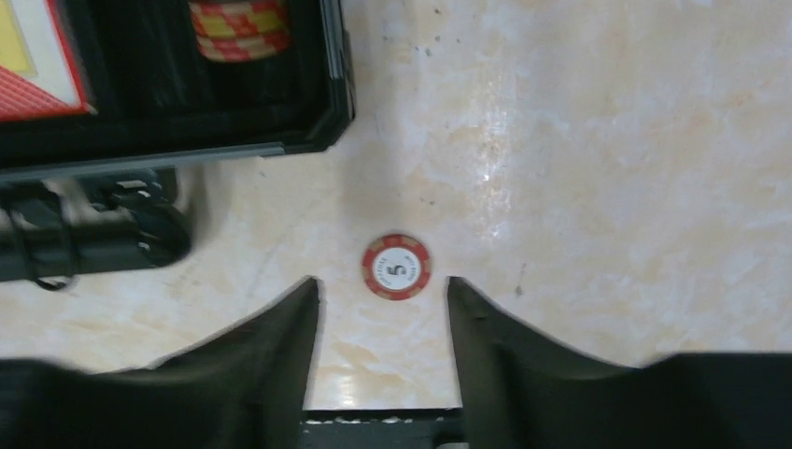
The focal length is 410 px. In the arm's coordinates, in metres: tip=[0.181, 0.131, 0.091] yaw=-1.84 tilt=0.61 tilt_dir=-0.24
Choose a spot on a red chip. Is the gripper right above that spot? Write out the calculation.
Red chip: at (397, 261)
Going straight down, the gripper lands at: (390, 227)
Error right in the picture ≈ 0.004 m
Error up in the picture ≈ -0.020 m
Picture right, in the arm's axes = (cos(yaw), sin(yaw)) = (cos(-1.84), sin(-1.84)) = (-0.266, -0.964)
Picture up, in the arm's axes = (-sin(yaw), cos(yaw)) = (0.964, -0.266)
Move = error right * picture right + error up * picture up = 0.004 * (-0.266, -0.964) + (-0.020) * (0.964, -0.266) = (-0.020, 0.001) m
New position = tip + move = (0.181, 0.131) + (-0.020, 0.001) = (0.161, 0.132) m
Distance to move = sqrt((-0.020)^2 + 0.001^2) = 0.02002 m
Lined up (within 0.02 m)? 0.02002 >= 0.02, so no
